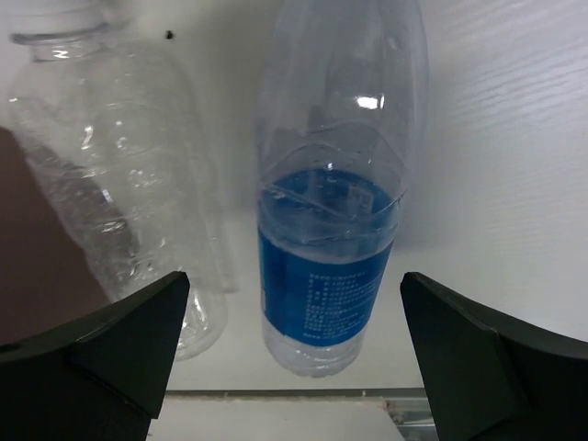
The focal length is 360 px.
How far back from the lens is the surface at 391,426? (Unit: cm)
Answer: 37.5 centimeters
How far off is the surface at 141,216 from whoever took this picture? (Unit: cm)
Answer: 17.6 centimeters
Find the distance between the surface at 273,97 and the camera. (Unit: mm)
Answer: 165 millimeters
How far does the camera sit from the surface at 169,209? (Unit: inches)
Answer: 7.4 inches
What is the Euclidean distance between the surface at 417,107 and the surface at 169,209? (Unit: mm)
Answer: 129 millimeters
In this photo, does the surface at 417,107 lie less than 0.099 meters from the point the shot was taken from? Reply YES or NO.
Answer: NO
